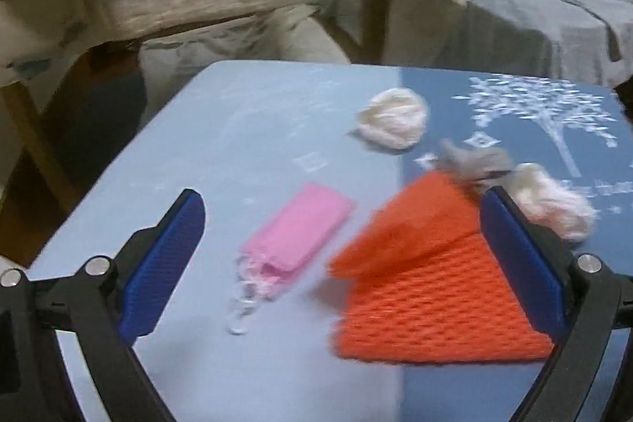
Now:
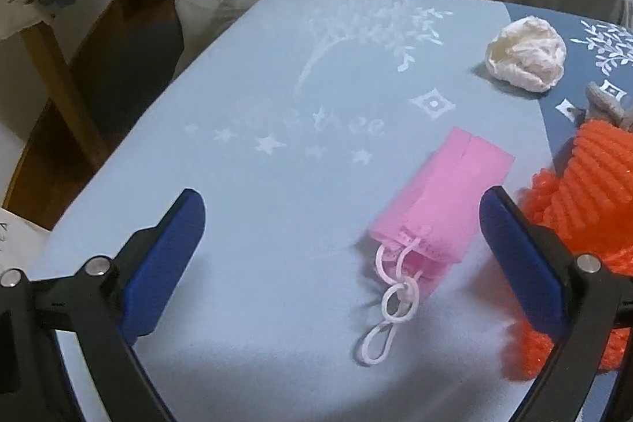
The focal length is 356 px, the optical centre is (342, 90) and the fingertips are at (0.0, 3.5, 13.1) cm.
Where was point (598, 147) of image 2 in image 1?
[409, 196]
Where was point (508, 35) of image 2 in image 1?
[373, 105]
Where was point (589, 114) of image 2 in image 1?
[439, 166]
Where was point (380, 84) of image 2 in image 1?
[273, 147]
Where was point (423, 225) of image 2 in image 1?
[273, 246]
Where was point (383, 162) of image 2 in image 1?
[263, 205]
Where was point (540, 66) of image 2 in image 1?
[398, 128]
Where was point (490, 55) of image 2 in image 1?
[362, 121]
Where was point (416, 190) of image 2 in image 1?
[274, 224]
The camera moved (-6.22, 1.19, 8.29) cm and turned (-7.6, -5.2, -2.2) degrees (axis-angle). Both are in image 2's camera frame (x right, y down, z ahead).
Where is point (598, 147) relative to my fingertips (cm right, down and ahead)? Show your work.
Same point in image 1: (409, 196)
Lens distortion: too large to triangulate
Estimated depth ≈ 13.7 cm
Right of the camera ≈ 12.4 cm
Down from the camera ≈ 2.8 cm
From the fingertips = (right, down, depth) - fingertips = (12.4, 2.8, 13.7) - (0.0, 3.5, 13.1) = (12.4, -0.7, 0.6) cm
Would the fingertips close on that exact spot? no
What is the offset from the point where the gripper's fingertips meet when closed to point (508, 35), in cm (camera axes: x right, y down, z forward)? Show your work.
Same point in image 1: (373, 105)
Lens distortion: too large to triangulate
Estimated depth ≈ 23.5 cm
Right of the camera ≈ 12.0 cm
Down from the camera ≈ -4.0 cm
From the fingertips = (right, down, depth) - fingertips = (12.0, -4.0, 23.5) - (0.0, 3.5, 13.1) = (12.0, -7.5, 10.4) cm
Would the fingertips close on that exact spot? no
